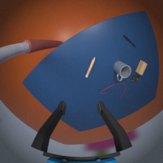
the marker lateral side vs the fingertips ... right
remaining TCP advance to the drill bit ... 26 cm
the drill bit in-plane gripper correction ... 26 cm right, 16 cm up
the mug lateral side vs the fingertips ... right
the block alignment move from the gripper axis ... 37 cm right, 2 cm up
the marker distance along gripper axis ... 27 cm
